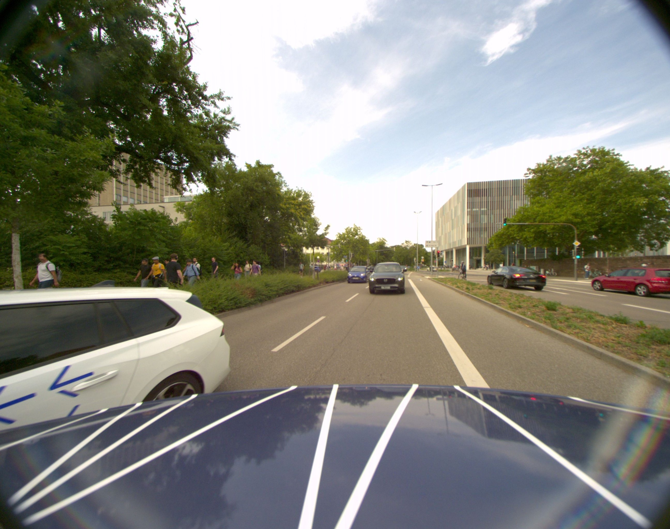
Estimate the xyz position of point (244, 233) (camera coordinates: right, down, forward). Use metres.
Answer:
(-8.82, -3.21, 22.69)

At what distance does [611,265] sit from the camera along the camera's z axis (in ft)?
78.7

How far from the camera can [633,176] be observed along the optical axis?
23.3m

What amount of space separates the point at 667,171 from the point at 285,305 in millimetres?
43973

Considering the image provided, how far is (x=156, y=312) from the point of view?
2.22 meters

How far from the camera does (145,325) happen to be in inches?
78.9

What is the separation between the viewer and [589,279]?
964 inches

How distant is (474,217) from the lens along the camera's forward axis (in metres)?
74.9

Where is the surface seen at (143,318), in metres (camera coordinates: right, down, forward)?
(-1.70, 0.45, 2.08)

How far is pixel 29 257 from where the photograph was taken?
810 centimetres

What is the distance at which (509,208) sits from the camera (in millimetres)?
72837

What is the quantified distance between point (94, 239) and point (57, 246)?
7.70 ft

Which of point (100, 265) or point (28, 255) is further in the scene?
point (100, 265)

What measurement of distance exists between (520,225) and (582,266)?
25.5 feet

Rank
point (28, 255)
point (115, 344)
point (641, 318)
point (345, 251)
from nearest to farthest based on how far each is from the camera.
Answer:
point (115, 344) → point (641, 318) → point (28, 255) → point (345, 251)

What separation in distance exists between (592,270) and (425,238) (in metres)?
17.8

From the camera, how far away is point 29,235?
818 cm

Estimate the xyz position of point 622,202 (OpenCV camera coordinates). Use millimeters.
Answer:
(28761, -6518, 23637)

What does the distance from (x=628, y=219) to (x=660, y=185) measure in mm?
3922

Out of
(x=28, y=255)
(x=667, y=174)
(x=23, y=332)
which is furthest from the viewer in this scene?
(x=667, y=174)

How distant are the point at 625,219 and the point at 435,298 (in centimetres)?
3026

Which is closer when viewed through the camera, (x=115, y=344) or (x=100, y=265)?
(x=115, y=344)
